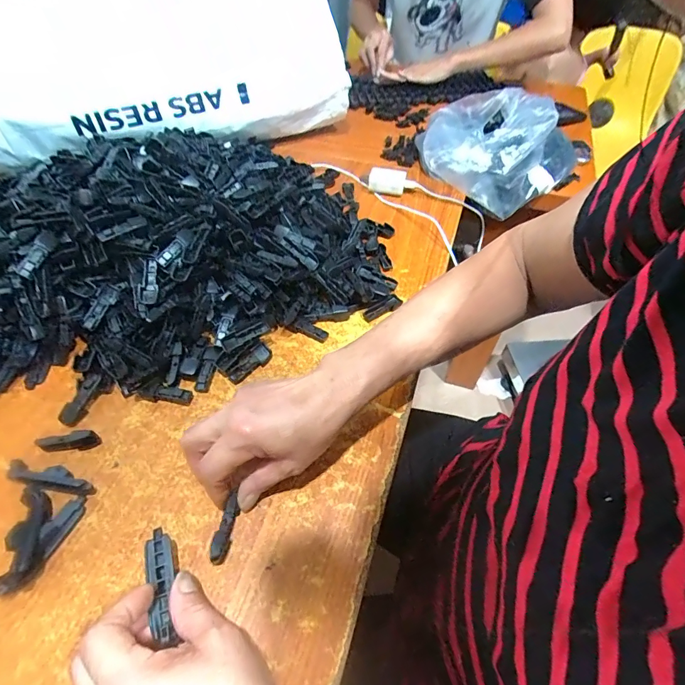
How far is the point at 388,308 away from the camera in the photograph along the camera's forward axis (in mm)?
466

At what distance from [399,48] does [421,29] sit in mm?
65

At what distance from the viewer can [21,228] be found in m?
0.392

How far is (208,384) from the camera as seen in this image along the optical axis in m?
0.405

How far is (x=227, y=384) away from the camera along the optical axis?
0.406 m

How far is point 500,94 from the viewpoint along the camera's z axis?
0.711m

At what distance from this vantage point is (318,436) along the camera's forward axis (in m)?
0.298

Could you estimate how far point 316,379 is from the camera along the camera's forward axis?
0.316 m

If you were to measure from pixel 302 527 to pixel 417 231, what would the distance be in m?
0.420

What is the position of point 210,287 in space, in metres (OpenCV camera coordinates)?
(-0.143, -0.060, 0.440)

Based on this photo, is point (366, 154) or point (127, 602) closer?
point (127, 602)

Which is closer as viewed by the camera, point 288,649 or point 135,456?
point 288,649

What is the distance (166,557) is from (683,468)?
31.7cm

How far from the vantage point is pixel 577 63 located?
1015mm

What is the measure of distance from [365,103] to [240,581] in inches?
34.80

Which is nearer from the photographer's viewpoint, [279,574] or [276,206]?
[279,574]

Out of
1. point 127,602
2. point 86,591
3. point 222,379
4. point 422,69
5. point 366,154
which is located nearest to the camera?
point 127,602

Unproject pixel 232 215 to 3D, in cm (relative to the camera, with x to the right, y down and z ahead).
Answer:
(-12.6, -14.5, 46.4)

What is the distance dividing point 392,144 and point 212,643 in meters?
0.751

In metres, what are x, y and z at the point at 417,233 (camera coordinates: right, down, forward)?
(0.105, -0.152, 0.571)

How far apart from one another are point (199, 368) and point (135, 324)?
7.7 cm

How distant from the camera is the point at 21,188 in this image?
455 mm

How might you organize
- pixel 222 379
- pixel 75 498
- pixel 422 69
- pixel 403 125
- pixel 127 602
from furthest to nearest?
pixel 422 69 > pixel 403 125 > pixel 222 379 > pixel 75 498 > pixel 127 602
